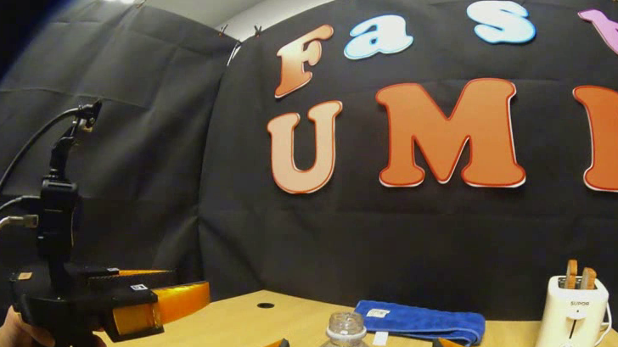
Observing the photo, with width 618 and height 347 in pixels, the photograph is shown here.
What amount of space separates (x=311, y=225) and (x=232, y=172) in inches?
17.99

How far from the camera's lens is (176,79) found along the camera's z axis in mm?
1088

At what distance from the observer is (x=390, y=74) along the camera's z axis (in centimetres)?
75.6

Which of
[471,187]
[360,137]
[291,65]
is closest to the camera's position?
[471,187]

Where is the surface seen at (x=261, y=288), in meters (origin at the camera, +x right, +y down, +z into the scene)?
(-0.184, 0.454, 0.891)

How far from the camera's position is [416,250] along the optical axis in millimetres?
611

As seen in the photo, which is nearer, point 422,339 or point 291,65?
point 422,339

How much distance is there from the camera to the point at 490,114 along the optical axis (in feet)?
1.829

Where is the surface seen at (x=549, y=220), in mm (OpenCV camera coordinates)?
(538, 89, 430)

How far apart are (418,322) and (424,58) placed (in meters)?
0.817

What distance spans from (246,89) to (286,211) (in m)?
0.673

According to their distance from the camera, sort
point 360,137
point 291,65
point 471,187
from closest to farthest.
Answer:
point 471,187, point 360,137, point 291,65

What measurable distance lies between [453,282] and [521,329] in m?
0.230

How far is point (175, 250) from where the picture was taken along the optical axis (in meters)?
0.946

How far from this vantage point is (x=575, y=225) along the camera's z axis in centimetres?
38.6

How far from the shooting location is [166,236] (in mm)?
934

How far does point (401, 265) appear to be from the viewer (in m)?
0.625

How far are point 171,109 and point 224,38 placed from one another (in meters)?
0.649

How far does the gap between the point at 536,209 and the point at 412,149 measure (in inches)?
14.00

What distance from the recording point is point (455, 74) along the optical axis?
0.636 meters

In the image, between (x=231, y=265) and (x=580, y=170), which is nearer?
(x=580, y=170)

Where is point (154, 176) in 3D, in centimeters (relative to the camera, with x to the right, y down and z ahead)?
(-60.5, -1.8, 94.9)

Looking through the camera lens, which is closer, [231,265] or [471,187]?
[471,187]
